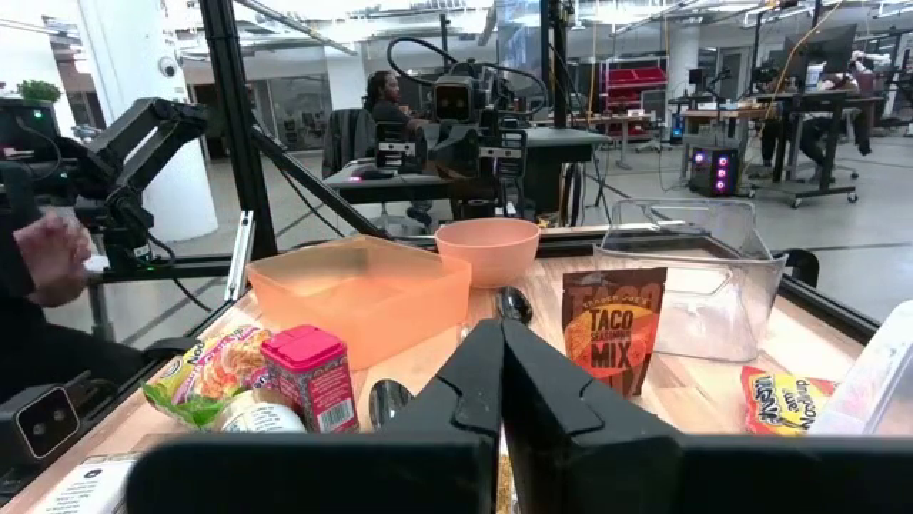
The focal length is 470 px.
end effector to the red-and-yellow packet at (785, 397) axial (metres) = 0.173
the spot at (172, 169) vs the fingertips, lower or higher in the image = higher
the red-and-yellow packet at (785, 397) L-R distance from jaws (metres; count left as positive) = -0.220
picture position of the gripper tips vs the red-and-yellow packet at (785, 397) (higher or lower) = higher
